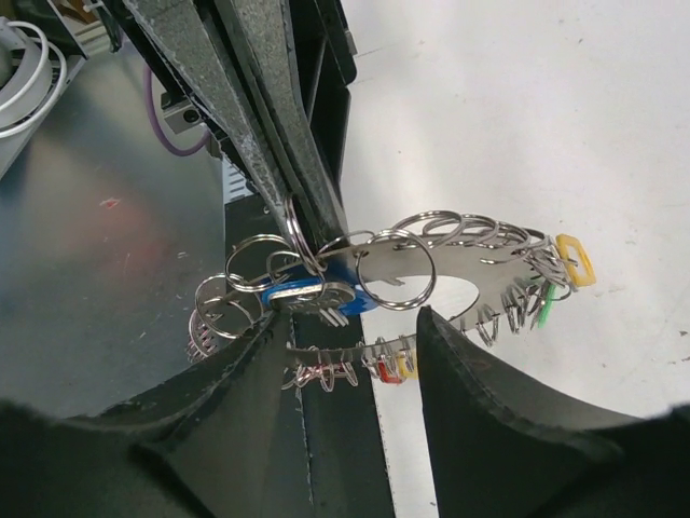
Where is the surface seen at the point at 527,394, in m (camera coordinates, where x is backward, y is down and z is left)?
(-0.080, 0.024, -0.032)

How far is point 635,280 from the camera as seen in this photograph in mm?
350

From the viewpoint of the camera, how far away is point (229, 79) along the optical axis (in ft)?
0.41

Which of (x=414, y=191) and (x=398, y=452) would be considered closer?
(x=398, y=452)

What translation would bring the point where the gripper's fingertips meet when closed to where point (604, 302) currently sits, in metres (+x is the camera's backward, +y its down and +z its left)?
(-0.200, 0.014, -0.197)

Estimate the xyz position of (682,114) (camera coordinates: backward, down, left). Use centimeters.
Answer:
(-39.7, -12.6, -29.5)

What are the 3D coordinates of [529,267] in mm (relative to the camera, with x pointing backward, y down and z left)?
(-151, 3, -60)

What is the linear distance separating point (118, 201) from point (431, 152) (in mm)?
370

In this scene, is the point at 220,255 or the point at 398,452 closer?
the point at 398,452

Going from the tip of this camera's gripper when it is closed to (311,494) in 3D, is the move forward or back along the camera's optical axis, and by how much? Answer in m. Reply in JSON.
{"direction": "forward", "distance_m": 0.202}

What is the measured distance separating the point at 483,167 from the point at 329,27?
29.3cm

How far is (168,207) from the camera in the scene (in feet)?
1.73

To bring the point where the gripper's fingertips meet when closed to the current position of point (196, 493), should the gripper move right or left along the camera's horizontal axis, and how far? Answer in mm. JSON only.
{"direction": "left", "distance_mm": 23}

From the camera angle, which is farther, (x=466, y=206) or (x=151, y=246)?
(x=151, y=246)

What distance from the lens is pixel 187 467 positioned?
0.202 feet

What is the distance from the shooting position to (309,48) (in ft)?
0.53

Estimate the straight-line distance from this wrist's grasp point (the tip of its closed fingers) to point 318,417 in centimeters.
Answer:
25.3

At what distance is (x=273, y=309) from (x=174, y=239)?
1.306 ft

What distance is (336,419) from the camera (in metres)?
0.37

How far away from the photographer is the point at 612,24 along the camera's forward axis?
1.510 feet

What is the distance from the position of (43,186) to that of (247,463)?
0.65 meters

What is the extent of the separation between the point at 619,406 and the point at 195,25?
0.34 m

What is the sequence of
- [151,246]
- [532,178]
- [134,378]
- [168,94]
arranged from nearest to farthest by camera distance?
[168,94]
[532,178]
[134,378]
[151,246]

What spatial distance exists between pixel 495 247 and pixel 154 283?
421 mm

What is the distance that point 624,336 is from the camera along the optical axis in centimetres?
33.6

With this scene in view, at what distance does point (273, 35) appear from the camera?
12.4cm

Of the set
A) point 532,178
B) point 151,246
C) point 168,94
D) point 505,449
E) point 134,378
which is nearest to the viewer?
point 505,449
